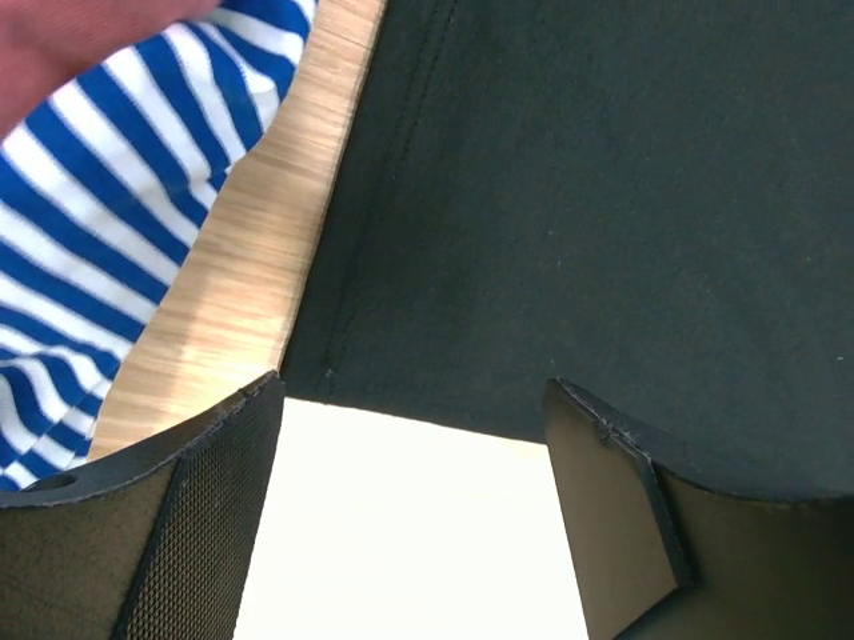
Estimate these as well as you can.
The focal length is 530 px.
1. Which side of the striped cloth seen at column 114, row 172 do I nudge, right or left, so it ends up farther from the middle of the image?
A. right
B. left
A. right
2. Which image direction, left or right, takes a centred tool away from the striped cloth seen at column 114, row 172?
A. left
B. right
B. right
